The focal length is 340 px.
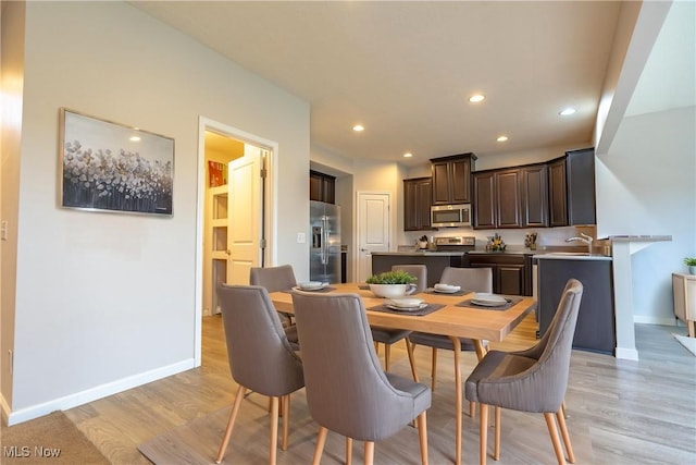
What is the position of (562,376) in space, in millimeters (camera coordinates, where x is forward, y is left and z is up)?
(1337, -850, -568)

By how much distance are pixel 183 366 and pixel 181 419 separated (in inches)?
30.2

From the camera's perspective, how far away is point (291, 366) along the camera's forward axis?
4.79 feet

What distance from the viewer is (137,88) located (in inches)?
92.8

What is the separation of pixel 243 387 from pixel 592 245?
469cm

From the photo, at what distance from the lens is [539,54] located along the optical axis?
2834 millimetres

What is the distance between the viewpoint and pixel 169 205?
2498mm

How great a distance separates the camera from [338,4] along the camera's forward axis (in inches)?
88.7

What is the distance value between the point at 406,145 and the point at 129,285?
4378mm

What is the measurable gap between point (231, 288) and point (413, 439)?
1.20 m

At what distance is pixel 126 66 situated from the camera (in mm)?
2309

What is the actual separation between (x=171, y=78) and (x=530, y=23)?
105 inches

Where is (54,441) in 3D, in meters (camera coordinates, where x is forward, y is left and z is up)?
(1.69, 1.46, -1.04)

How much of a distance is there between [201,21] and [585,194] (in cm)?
492

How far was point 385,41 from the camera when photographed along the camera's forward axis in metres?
2.67

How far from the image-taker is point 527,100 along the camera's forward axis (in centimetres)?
375

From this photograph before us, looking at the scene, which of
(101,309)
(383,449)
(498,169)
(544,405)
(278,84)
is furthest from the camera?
(498,169)

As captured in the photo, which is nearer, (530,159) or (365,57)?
(365,57)

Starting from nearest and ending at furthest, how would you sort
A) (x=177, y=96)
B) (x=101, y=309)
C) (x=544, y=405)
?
1. (x=544, y=405)
2. (x=101, y=309)
3. (x=177, y=96)

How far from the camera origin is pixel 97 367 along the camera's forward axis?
2.15 metres

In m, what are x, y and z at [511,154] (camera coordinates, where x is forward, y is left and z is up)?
(5.91, -2.86, 1.37)

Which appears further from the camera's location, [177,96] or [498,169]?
[498,169]

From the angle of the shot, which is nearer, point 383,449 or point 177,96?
point 383,449
